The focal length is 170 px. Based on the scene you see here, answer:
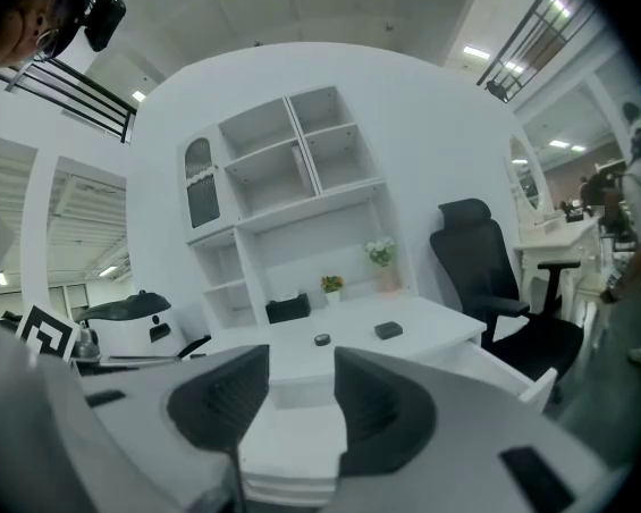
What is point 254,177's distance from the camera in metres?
0.911

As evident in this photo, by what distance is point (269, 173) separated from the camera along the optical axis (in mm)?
920

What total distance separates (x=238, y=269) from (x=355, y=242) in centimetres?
70.4

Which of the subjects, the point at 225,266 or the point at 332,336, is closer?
the point at 332,336

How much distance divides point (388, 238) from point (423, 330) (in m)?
0.450

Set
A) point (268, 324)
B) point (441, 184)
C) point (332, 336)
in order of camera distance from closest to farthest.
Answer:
1. point (332, 336)
2. point (268, 324)
3. point (441, 184)

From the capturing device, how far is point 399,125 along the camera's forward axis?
0.929 m

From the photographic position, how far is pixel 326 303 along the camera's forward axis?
0.932 meters

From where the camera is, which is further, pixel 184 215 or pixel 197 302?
pixel 197 302

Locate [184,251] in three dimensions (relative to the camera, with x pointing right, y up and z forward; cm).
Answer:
(-92.8, 4.6, 96.2)

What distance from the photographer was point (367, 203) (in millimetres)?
951

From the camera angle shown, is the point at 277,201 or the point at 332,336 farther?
the point at 277,201

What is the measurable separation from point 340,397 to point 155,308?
1140mm

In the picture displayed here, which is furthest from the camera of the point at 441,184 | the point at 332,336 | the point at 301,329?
the point at 441,184

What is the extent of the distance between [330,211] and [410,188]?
0.485 m

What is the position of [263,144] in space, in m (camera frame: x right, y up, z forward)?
(-0.341, 0.715, 0.945)

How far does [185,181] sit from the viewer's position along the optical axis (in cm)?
72.0

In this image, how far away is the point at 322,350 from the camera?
0.450m

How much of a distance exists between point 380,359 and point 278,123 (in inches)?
47.84

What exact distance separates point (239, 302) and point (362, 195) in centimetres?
92.0

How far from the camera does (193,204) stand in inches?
28.25

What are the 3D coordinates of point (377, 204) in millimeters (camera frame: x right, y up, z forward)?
(298, 269, 870)

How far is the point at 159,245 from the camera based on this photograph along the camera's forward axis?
0.976 m
